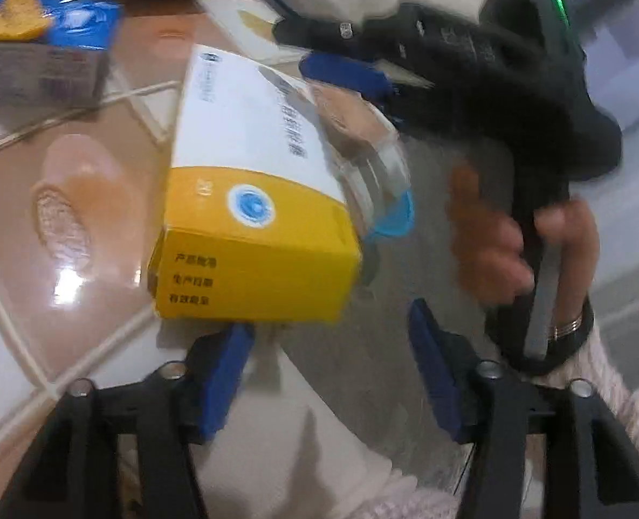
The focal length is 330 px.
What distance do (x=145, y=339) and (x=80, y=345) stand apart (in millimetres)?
23

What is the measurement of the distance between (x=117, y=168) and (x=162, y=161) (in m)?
0.021

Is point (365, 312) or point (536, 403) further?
point (365, 312)

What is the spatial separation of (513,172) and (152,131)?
16.6 centimetres

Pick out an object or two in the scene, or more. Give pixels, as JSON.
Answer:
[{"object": "tiled table", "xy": [35, 215]}]

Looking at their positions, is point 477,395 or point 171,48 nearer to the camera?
point 477,395

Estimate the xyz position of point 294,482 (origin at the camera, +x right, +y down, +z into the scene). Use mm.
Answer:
(-10, 87, 107)

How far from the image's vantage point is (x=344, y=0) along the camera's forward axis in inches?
46.23

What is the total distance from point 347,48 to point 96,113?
113mm

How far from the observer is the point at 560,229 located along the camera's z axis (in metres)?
0.120

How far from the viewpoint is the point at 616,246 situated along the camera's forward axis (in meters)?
1.155

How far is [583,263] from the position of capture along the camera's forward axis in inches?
4.85

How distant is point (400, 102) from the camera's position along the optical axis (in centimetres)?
16.7

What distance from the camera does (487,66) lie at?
89 mm

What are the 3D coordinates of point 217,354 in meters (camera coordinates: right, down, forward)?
(-0.030, 0.028, 0.090)

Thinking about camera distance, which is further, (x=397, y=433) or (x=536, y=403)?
(x=397, y=433)

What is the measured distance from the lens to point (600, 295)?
3.830 ft

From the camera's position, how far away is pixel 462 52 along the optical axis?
0.293 ft
